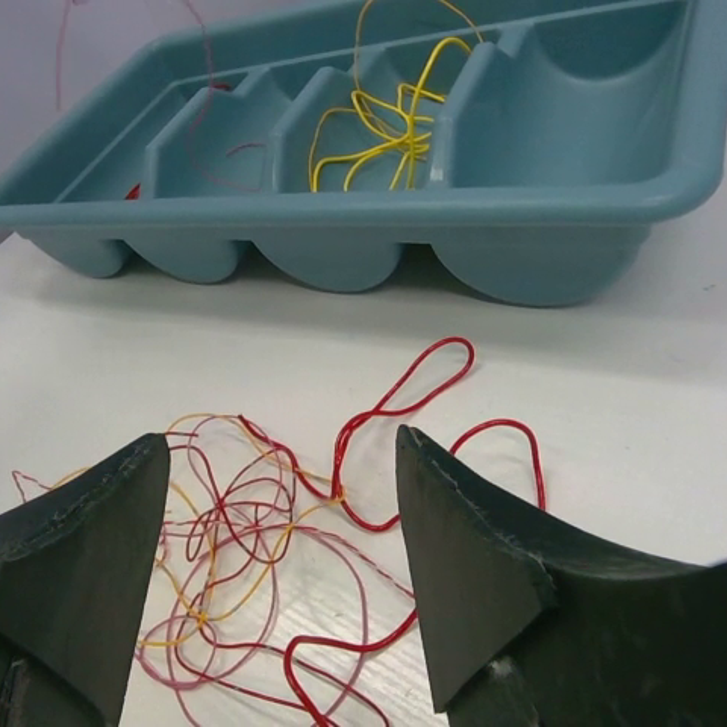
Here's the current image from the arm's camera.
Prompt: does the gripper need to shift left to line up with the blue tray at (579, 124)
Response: No

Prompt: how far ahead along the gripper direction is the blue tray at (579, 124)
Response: 314 mm along the approach axis.

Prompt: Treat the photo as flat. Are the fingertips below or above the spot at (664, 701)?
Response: In the photo, the fingertips are above the spot at (664, 701).

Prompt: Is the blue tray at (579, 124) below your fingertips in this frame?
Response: No.

